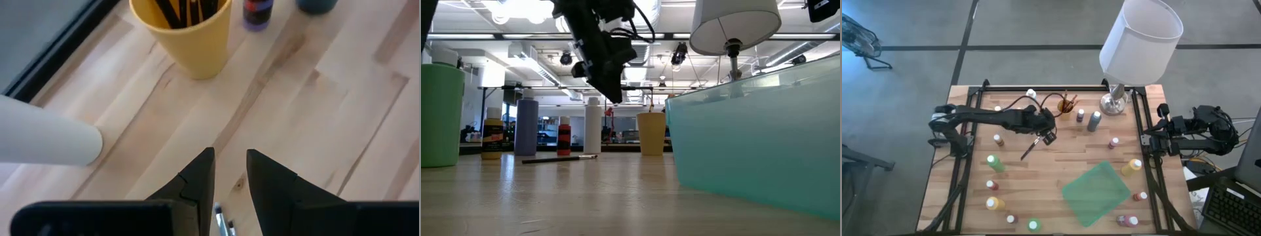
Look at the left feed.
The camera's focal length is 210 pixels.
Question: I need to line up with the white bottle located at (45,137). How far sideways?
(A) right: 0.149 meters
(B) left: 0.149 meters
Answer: B

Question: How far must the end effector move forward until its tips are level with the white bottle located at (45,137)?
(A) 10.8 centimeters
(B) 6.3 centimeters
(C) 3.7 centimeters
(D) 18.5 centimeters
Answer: B

